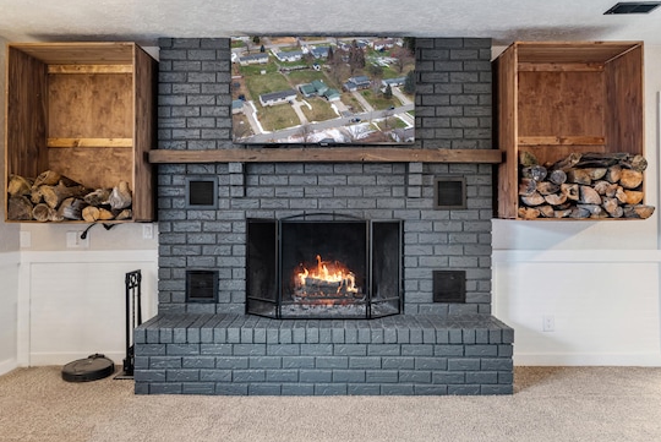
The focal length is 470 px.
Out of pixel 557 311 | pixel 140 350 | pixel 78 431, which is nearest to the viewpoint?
pixel 78 431

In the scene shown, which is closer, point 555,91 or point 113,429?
point 113,429

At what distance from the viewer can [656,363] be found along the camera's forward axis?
11.2 feet

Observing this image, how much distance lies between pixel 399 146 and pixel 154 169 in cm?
168

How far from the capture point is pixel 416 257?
127 inches

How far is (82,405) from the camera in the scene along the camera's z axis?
2.73 meters

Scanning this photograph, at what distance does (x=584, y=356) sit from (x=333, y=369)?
1.87 metres

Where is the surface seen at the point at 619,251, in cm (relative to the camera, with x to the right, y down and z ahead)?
(208, 22, 340)

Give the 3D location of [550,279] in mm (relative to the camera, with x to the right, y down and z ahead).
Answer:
(1581, 421, 3410)

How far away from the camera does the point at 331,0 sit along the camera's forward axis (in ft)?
8.52

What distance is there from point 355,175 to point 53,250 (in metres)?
2.23

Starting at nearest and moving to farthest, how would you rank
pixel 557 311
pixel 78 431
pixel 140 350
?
pixel 78 431
pixel 140 350
pixel 557 311

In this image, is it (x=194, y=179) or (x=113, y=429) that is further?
(x=194, y=179)

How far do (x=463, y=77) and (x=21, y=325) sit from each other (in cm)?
355

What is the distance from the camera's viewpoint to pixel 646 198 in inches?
134

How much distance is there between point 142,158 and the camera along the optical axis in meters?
3.05

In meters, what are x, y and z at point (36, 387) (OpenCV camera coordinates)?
(-1.85, 1.04, 3.00)

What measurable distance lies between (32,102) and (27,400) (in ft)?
6.40

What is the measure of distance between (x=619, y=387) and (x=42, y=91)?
14.4 ft

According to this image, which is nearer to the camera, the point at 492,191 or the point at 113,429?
the point at 113,429

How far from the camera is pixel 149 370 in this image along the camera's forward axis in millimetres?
2875

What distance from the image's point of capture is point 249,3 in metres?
2.64

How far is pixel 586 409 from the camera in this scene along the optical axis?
2696 mm
